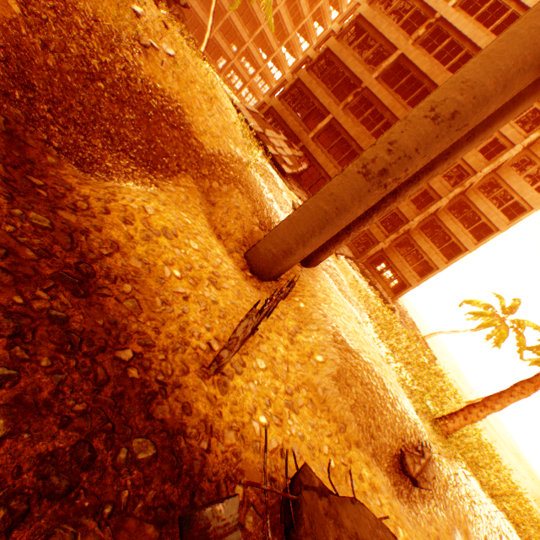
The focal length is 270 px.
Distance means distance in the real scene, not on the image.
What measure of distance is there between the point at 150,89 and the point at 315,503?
10041mm

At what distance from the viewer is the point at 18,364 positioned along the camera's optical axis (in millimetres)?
2547

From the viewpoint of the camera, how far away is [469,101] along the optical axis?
6504mm

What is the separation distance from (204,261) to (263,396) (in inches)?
137

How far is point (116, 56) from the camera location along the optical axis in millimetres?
6734

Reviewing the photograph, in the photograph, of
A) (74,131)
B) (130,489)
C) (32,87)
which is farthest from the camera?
(74,131)

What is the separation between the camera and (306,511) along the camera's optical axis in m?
3.34

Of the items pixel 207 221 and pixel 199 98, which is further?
pixel 199 98

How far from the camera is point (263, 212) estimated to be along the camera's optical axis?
1080 centimetres

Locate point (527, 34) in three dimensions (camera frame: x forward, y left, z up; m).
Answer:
(6.06, -5.79, 5.30)

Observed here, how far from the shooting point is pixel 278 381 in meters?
6.10

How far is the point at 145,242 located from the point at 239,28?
147ft

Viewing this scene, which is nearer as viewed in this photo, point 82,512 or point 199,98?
point 82,512

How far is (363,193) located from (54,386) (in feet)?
24.6

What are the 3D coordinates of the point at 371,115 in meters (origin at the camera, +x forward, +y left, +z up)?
(24.34, -9.17, 13.96)

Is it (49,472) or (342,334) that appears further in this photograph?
(342,334)

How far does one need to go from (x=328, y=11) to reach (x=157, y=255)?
55.0 meters

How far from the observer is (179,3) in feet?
44.1

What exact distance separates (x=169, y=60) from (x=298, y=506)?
37.7 feet

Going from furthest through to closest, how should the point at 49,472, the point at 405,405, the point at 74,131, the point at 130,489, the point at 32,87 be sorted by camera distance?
the point at 405,405, the point at 74,131, the point at 32,87, the point at 130,489, the point at 49,472

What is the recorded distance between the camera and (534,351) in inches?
1118

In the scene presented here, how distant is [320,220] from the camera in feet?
25.8

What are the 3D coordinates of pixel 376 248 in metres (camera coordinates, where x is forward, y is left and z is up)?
(24.53, -9.70, 1.95)
